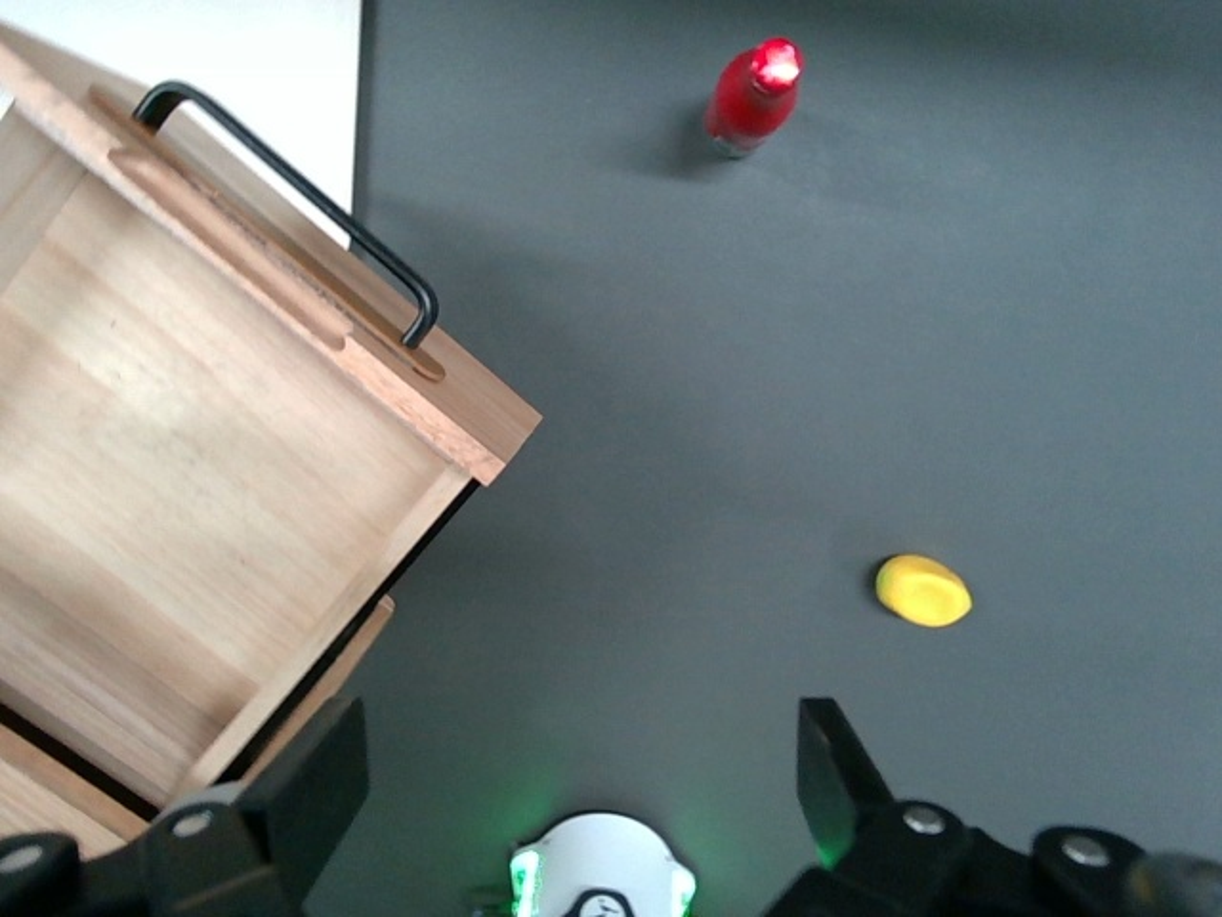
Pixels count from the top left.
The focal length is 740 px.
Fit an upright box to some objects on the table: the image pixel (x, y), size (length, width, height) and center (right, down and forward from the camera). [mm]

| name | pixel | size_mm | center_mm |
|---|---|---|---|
| red bottle | [757, 92] | [45, 43, 174] | [89, -234, 498] |

